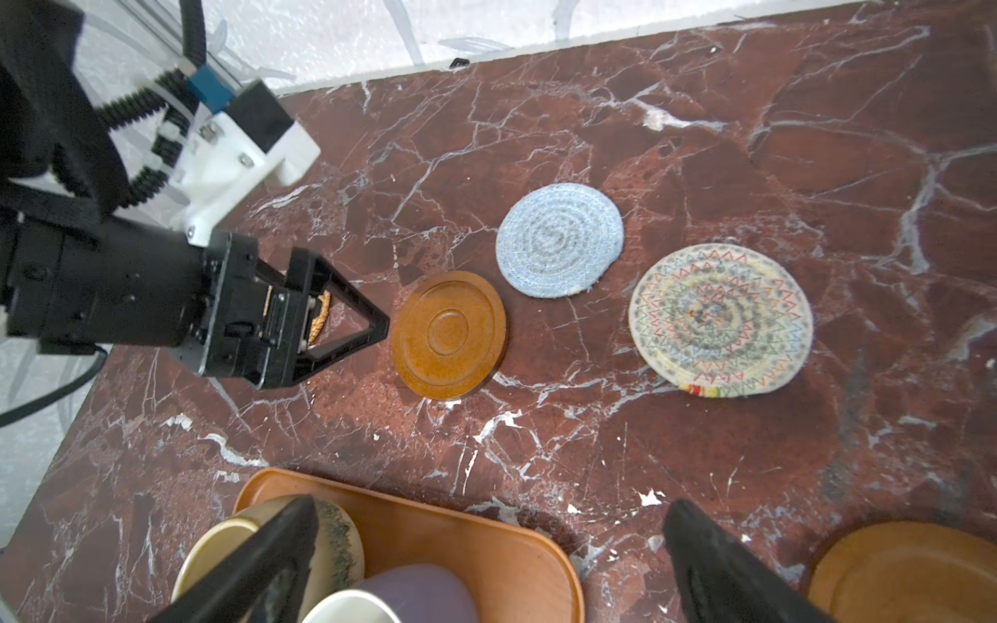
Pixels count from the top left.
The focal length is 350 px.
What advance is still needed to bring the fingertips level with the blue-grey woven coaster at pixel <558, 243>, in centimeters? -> The remaining forward travel before the fingers are even with the blue-grey woven coaster at pixel <558, 243> is 23.3 centimeters.
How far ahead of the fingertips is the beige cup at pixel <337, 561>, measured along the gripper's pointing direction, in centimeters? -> The approach depth from the fingertips to the beige cup at pixel <337, 561> is about 7.5 centimeters.
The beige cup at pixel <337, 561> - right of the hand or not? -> No.
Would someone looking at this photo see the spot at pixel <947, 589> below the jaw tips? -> Yes.
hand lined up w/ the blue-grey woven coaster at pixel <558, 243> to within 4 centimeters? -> No.
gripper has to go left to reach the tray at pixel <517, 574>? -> No.
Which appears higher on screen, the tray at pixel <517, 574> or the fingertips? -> In the photo, the fingertips appear higher than the tray at pixel <517, 574>.
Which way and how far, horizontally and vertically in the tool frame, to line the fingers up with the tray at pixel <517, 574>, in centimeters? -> The alignment correction needed for the tray at pixel <517, 574> in the gripper's frame is 2.4 centimeters to the right and 16.4 centimeters down.
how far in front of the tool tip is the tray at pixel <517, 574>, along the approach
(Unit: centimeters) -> The along-axis distance from the fingertips to the tray at pixel <517, 574> works out to 7.4 centimeters.
